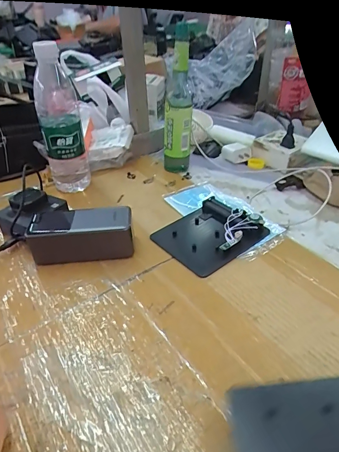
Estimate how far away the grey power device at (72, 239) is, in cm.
43.4
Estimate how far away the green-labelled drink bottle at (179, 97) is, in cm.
57.2
